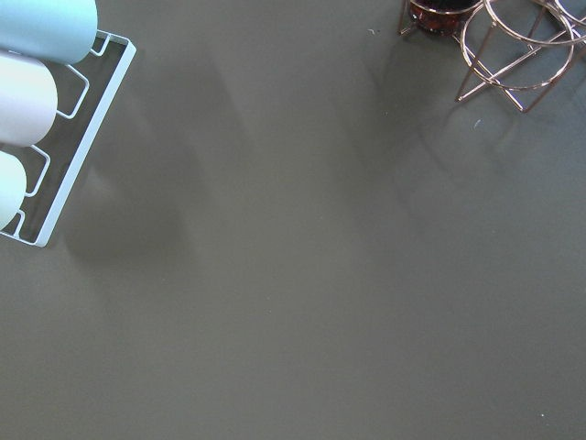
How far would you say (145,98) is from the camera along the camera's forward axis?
43.5 cm

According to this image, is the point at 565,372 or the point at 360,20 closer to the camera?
the point at 565,372

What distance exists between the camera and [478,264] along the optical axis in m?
0.36

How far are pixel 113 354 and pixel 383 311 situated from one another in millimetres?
245

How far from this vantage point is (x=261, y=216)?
1.297 feet

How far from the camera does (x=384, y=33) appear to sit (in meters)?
0.42

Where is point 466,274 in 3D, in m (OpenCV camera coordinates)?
(0.148, 0.044, 0.364)

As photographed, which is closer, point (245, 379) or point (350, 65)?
point (245, 379)

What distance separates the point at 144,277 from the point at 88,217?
0.279 ft

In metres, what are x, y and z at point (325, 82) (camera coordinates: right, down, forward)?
(0.031, -0.136, 0.416)

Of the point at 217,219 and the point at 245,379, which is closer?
the point at 245,379

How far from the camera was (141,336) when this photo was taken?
385mm

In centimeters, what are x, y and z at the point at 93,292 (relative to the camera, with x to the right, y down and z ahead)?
(-18.7, 6.6, 39.9)

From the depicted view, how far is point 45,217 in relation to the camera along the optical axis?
41.9 centimetres

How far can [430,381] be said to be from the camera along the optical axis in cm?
35.0

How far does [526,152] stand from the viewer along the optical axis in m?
0.38

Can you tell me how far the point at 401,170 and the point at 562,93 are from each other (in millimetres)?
163

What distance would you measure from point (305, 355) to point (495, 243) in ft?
0.62

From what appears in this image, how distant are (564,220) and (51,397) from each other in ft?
1.57

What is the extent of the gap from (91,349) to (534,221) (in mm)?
410

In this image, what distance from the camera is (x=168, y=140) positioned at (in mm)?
422
